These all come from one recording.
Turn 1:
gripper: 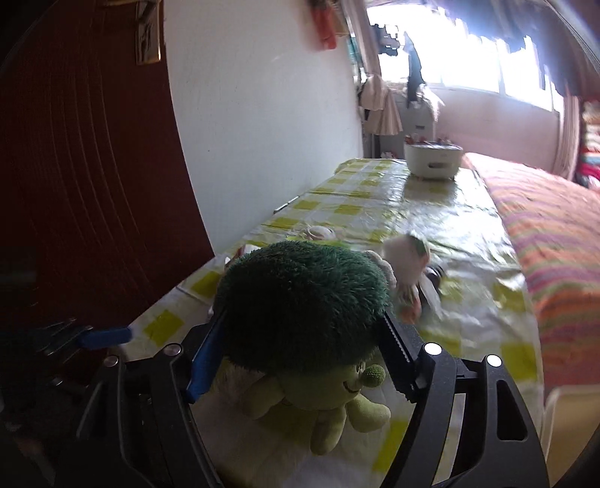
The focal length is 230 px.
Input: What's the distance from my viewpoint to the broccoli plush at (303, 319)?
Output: around 90 millimetres
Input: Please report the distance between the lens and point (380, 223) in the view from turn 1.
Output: around 488 millimetres
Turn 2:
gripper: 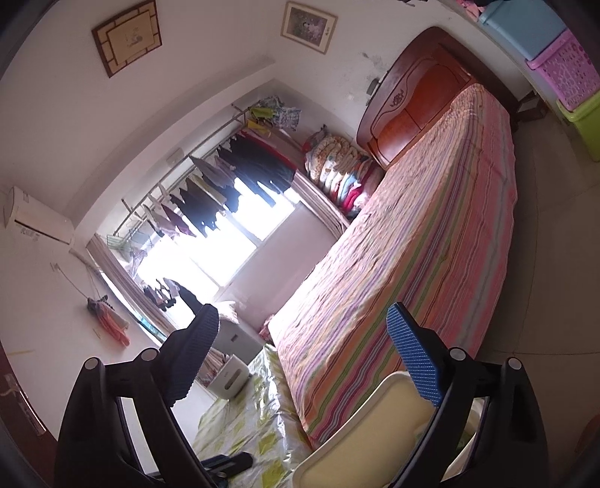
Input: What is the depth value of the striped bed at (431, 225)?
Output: around 531 millimetres
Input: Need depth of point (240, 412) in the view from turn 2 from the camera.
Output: around 583 millimetres
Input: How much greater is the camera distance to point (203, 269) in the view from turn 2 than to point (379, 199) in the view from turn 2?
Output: around 1287 millimetres
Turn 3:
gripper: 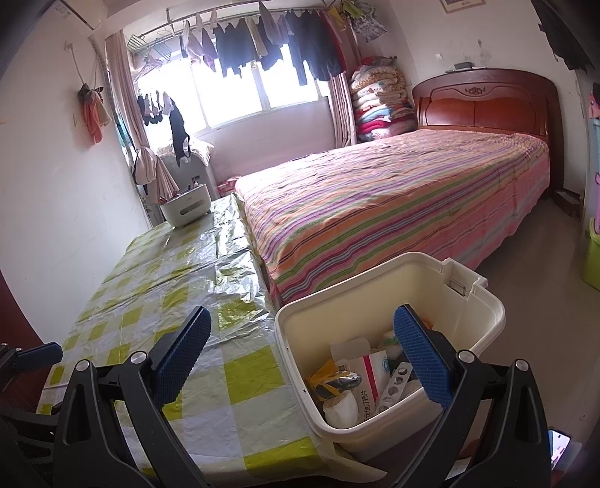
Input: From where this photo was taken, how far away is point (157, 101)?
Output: around 1430 millimetres
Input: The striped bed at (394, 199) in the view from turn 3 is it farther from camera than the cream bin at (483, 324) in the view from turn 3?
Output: yes
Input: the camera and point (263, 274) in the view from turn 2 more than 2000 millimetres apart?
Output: yes
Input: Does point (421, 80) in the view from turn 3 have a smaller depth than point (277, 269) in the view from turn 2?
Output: yes
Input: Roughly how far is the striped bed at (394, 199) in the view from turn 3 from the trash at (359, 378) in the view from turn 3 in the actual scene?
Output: around 402 millimetres
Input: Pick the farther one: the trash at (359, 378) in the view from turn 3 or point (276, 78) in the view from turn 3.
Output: point (276, 78) in the view from turn 3
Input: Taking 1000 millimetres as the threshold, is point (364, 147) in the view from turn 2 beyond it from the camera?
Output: yes
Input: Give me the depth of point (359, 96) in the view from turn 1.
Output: around 1454 millimetres
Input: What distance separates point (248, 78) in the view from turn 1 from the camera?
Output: around 611 millimetres
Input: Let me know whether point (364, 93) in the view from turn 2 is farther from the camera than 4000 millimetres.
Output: no
